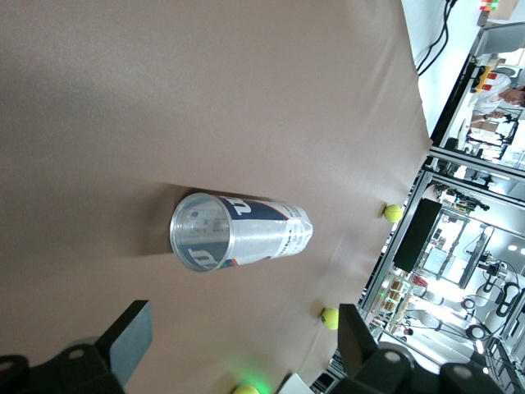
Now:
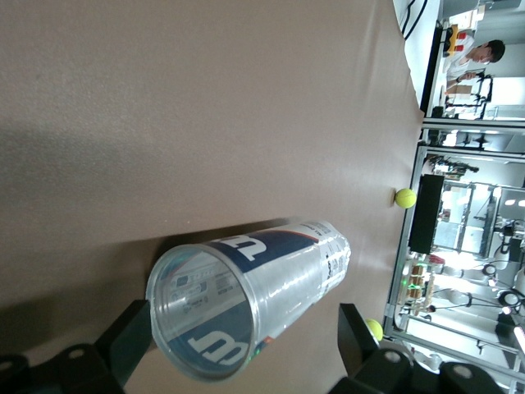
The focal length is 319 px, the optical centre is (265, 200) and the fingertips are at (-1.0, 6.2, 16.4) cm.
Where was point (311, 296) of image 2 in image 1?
[269, 250]
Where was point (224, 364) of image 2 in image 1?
[204, 267]
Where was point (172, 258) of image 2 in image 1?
[194, 199]
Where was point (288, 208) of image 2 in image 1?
[276, 190]
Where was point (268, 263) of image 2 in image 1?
[249, 219]
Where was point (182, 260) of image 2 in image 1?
[199, 201]
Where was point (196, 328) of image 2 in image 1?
[194, 245]
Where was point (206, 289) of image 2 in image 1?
[206, 224]
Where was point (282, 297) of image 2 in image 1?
[250, 241]
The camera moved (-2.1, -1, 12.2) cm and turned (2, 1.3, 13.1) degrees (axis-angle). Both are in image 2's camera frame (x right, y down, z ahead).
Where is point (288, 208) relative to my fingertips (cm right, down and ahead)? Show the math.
Same point in image 1: (276, 190)
Lens distortion: small
Without the rotation = (276, 190) rotated by (-2, -1.3, -13.1) degrees = (268, 200)
Shift in x = 268 − 288 = -20 px
Pixels from centre = 268 − 265 = 3 px
Depth = (focal length × move right − pixels from centre × move ahead) / shift = (319 × (-2.1) − 3 × 12.2) / (-20) = (-669.9 − 36.6) / (-20) = -706.5 / (-20) = 35.3 cm
Right of the camera = (x − centre x) × depth / focal length = (288 − 265) × 35.3 / 319 = 2.5 cm
Down from the camera = (y − centre y) × depth / focal length = (208 − 200) × 35.3 / 319 = 0.9 cm
Offset = (right, down, depth) − fingertips = (2.5, 0.9, 35.3) − (-1.0, 6.2, 16.4) = (3.5, -5.3, 18.9) cm
Would closing now pinch that exact spot? no
